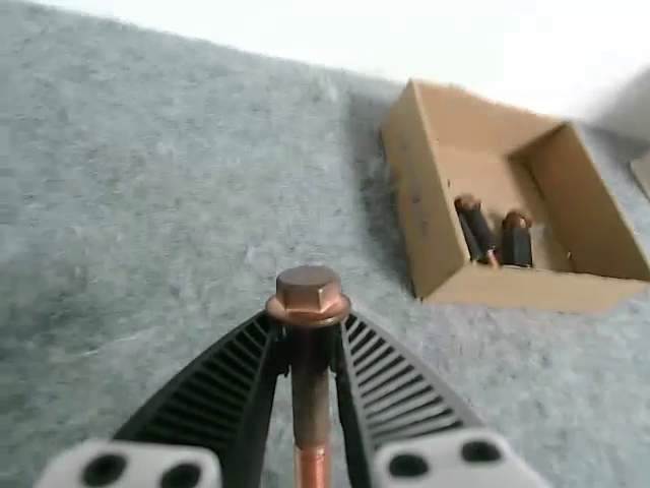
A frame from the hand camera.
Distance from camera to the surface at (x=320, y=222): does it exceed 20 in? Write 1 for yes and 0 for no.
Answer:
0
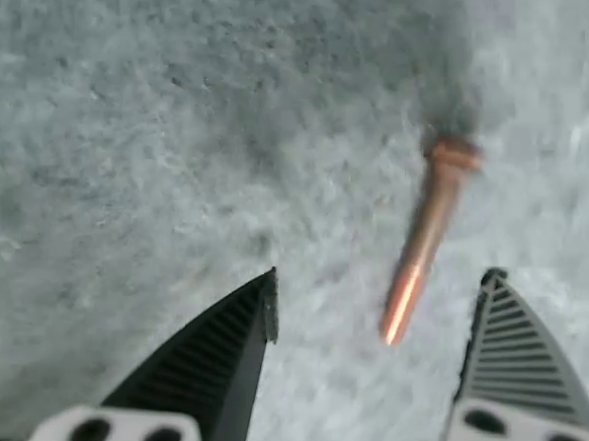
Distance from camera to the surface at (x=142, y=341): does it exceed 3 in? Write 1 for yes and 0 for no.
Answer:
1
